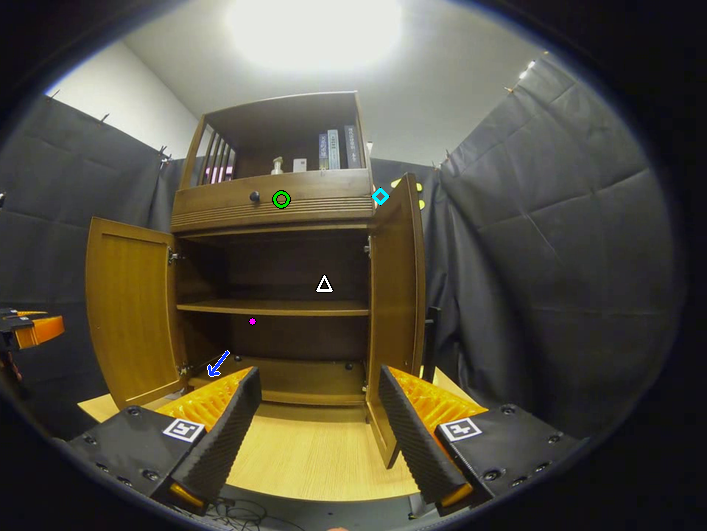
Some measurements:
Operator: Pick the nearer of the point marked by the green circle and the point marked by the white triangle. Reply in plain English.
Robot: The point marked by the green circle sits closer.
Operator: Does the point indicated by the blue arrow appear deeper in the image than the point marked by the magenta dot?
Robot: Nope
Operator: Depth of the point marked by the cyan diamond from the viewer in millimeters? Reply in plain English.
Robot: Roughly 1314mm from the viewpoint.
